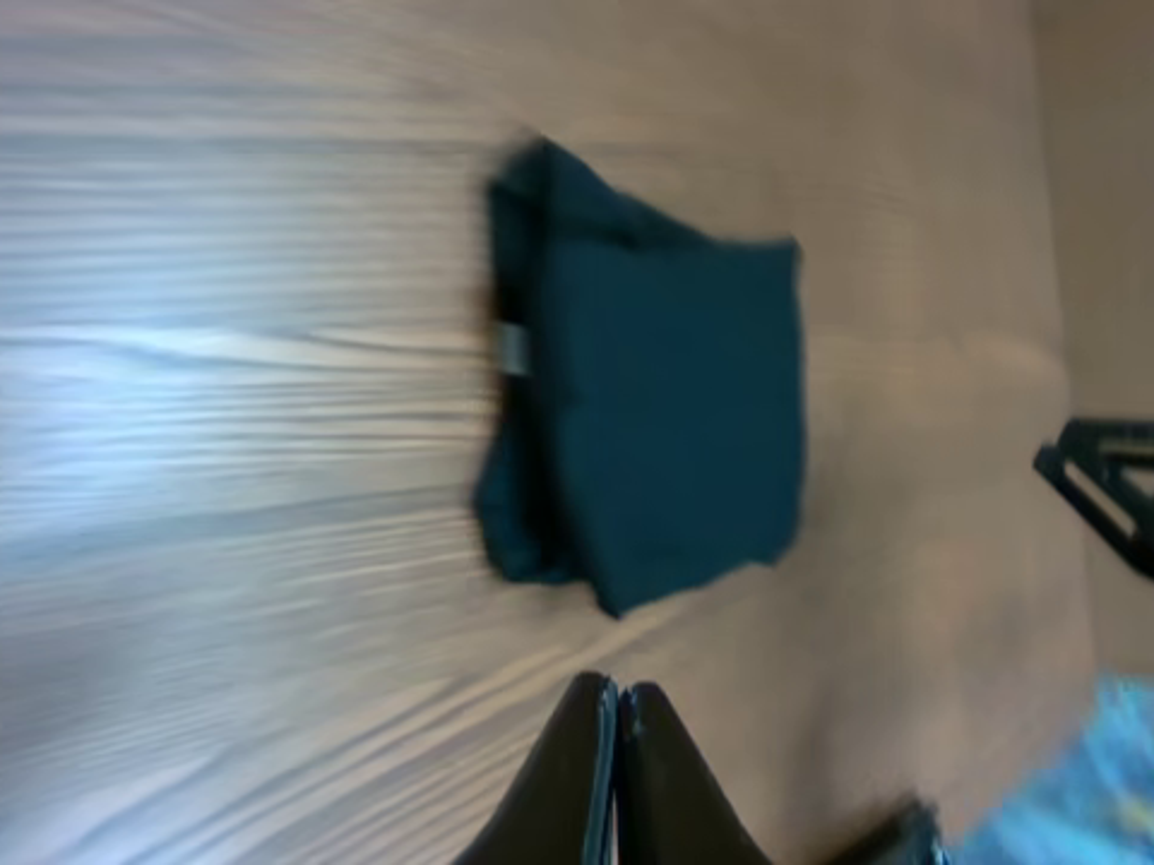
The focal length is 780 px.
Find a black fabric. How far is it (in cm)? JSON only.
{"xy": [635, 496], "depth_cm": 37.6}
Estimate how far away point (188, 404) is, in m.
0.30
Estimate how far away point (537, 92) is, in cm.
41.5
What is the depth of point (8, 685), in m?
0.26
